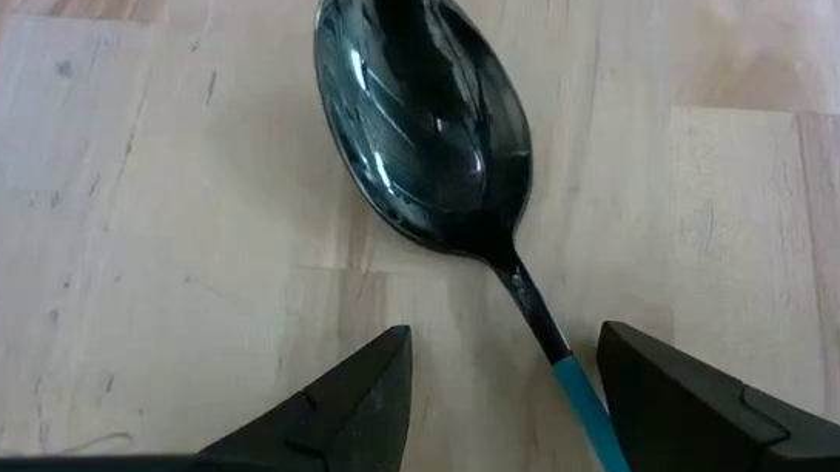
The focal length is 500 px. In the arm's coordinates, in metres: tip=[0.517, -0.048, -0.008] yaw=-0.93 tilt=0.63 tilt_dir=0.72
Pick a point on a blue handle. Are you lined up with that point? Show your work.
Blue handle: at (572, 378)
Spot straight below the gripper: (517, 353)
Error right in the picture ≈ 0.011 m
Error up in the picture ≈ -0.006 m
Picture right, in the arm's axes = (cos(yaw), sin(yaw)) = (cos(-0.93), sin(-0.93)) = (0.598, -0.802)
Picture up, in the arm's axes = (-sin(yaw), cos(yaw)) = (0.802, 0.598)
Move = error right × picture right + error up × picture up = 0.011 × (0.598, -0.802) + (-0.006) × (0.802, 0.598) = (0.002, -0.012) m
Target = tip + move = (0.517, -0.048) + (0.002, -0.012) = (0.519, -0.060) m
Distance to move = √(0.002² + (-0.012)²) = 0.012 m
Lined up (within 0.02 m)? 0.012 < 0.02, so yes
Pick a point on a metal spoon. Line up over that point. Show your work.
Metal spoon: at (426, 114)
Spot straight below the gripper: (517, 353)
Error right in the picture ≈ -0.018 m
Error up in the picture ≈ 0.045 m
Picture right, in the arm's axes = (cos(yaw), sin(yaw)) = (cos(-0.93), sin(-0.93)) = (0.598, -0.802)
Picture up, in the arm's axes = (-sin(yaw), cos(yaw)) = (0.802, 0.598)
Move = error right × picture right + error up × picture up = -0.018 × (0.598, -0.802) + 0.045 × (0.802, 0.598) = (0.025, 0.041) m
Target = tip + move = (0.517, -0.048) + (0.025, 0.041) = (0.542, -0.007) m
Distance to move = √(0.025² + 0.041²) = 0.048 m
Lined up already (within 0.02 m)? 0.048 ≥ 0.02, so no
